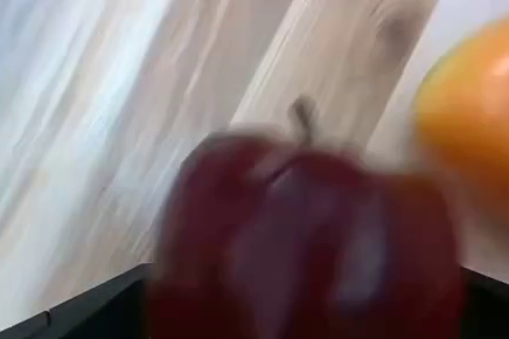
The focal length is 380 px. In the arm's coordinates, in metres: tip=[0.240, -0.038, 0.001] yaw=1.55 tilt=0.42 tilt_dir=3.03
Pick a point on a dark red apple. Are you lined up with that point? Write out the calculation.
Dark red apple: at (307, 275)
Spot straight below the gripper: (293, 280)
Error right in the image: about -0.002 m
Error up in the image: about 0.005 m
Image right, in the arm's axes = (cos(yaw), sin(yaw)) = (cos(1.55), sin(1.55)) = (0.021, 1.000)
Image up, in the arm's axes = (-sin(yaw), cos(yaw)) = (-1.000, 0.021)
Move = error right * image right + error up * image up = -0.002 * (0.021, 1.000) + 0.005 * (-1.000, 0.021) = (-0.005, -0.002) m
Goal = tip + move = (0.240, -0.038) + (-0.005, -0.002) = (0.235, -0.040) m
Length of the move = sqrt((-0.005)^2 + (-0.002)^2) = 0.005 m
Lined up (within 0.02 m)? 0.005 < 0.02, so yes
